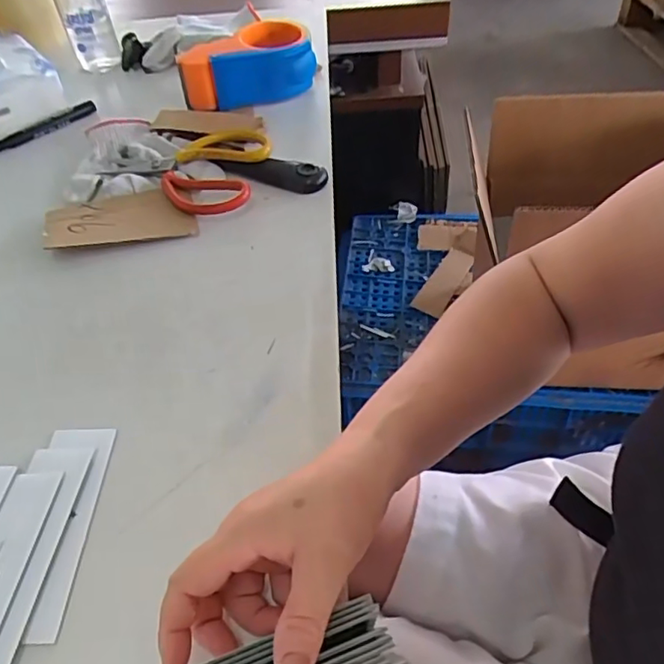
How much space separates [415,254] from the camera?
42.68 inches

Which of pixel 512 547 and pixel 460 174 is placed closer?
pixel 512 547

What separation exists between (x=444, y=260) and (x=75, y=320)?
2.380 feet

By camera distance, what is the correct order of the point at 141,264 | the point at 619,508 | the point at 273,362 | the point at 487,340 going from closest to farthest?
the point at 619,508 → the point at 487,340 → the point at 273,362 → the point at 141,264

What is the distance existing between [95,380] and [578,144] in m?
0.73

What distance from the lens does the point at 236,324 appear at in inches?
17.61

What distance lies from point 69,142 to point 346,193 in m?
0.61

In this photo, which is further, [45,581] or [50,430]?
[50,430]

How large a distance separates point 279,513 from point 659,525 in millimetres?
182

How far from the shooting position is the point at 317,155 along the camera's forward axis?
743 mm

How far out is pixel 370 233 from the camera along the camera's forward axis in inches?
44.13

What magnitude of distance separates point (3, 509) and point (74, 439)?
5.9cm

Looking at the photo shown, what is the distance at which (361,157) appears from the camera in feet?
3.60

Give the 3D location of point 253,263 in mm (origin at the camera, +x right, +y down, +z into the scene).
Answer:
(-69, -60, 507)

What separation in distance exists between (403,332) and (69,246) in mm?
578

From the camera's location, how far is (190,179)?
0.58m

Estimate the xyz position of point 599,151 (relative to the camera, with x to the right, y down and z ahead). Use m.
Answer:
(0.384, -0.258, 0.835)

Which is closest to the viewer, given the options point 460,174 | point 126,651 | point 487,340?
point 126,651

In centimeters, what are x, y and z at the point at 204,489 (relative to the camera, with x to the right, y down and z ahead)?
(-8.0, 10.0, 35.6)

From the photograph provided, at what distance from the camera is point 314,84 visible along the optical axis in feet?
2.32

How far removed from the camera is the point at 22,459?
1.234ft

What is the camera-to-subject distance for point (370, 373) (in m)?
0.89

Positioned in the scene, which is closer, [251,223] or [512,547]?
[512,547]
